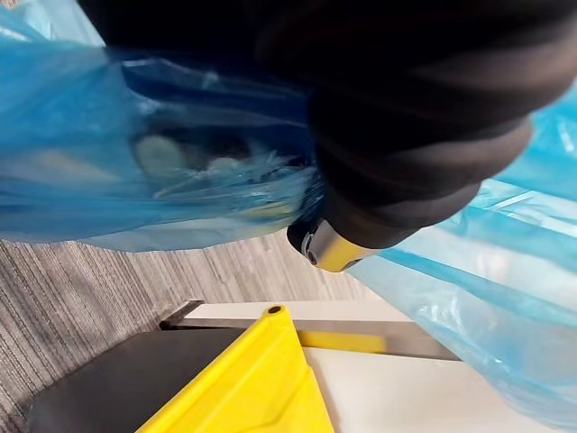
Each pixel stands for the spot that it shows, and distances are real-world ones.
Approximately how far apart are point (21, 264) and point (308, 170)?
74.7 cm

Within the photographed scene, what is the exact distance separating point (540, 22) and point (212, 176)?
99 millimetres

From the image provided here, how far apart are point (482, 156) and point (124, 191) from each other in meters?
0.115

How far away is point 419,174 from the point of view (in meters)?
0.068

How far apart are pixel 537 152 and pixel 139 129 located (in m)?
0.172

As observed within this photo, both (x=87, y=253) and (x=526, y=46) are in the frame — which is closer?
(x=526, y=46)

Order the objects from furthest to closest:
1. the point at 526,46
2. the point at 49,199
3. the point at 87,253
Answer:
the point at 87,253
the point at 49,199
the point at 526,46

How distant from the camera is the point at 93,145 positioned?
0.088 metres

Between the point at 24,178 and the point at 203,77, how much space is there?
0.063 meters

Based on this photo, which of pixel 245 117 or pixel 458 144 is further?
pixel 245 117

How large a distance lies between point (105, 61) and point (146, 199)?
49 millimetres

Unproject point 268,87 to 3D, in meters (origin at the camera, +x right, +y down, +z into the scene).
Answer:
(-0.008, -0.039, 0.077)

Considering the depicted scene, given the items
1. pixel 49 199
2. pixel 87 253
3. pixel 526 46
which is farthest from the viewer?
pixel 87 253

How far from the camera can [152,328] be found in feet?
2.477

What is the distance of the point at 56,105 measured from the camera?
85 mm

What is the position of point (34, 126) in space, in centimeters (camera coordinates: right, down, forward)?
(-7.9, -3.0, 8.2)

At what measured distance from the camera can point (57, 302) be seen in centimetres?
60.1

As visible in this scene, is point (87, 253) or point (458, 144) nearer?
point (458, 144)

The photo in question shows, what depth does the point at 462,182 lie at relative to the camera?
0.228 ft

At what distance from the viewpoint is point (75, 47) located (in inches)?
3.12

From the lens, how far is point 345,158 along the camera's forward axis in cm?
7.1

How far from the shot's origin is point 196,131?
8.9cm

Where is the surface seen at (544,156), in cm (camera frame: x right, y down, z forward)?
(12.0, -3.3, 13.1)
